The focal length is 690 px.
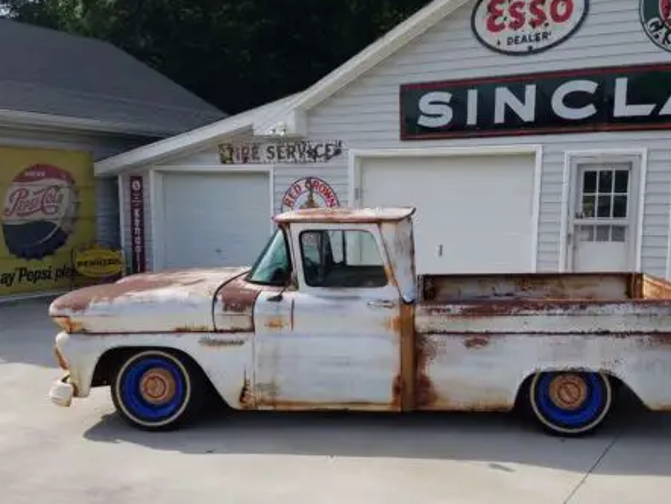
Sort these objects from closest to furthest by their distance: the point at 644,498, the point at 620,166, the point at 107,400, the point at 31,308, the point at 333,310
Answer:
the point at 644,498 < the point at 333,310 < the point at 107,400 < the point at 620,166 < the point at 31,308

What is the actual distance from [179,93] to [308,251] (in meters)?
14.6

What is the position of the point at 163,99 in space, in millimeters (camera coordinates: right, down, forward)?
(-4315, -3828, 17541)

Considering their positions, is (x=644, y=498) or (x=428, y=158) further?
(x=428, y=158)

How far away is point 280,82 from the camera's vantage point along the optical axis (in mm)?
26594

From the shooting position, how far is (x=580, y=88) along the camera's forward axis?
31.0ft

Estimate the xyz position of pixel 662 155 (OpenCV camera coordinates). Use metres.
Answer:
(4.33, -1.28, 8.98)

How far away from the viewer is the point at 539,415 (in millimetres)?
5267

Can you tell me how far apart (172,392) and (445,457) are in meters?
2.24

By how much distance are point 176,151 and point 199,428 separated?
7950mm

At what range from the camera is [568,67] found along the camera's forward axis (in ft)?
31.3

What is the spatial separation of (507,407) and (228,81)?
2292 centimetres

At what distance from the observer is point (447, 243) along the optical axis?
10.7 meters

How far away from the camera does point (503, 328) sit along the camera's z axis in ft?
16.7

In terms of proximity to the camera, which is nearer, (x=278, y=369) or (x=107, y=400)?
(x=278, y=369)

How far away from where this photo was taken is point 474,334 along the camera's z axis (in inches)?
203

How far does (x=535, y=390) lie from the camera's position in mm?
5252

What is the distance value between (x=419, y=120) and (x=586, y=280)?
483 cm

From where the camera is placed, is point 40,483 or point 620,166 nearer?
point 40,483

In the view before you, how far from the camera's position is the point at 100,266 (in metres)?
13.2

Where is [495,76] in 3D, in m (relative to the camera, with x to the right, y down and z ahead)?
(2.34, -2.56, 10.02)

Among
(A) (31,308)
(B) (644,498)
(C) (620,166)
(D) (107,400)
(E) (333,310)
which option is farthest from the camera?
(A) (31,308)

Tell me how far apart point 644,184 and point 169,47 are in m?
20.1
